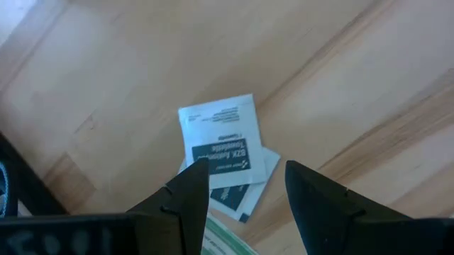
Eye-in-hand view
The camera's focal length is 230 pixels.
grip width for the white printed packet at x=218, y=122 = 2 inches
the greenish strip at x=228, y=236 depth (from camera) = 6 inches
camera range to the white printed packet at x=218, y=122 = 6 inches
